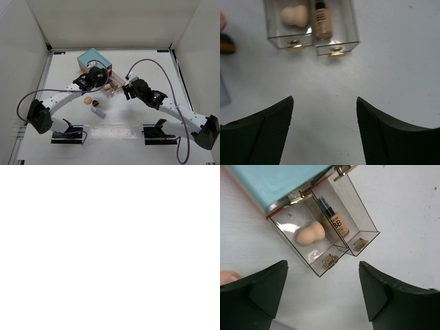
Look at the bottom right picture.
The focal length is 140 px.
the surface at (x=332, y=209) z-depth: 27.4 cm
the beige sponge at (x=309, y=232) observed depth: 26.0 cm
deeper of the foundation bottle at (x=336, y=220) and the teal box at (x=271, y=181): the foundation bottle
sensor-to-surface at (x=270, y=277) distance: 10.8 cm
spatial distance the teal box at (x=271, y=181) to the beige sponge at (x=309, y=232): 14.3 cm
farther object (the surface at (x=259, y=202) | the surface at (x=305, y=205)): the surface at (x=305, y=205)
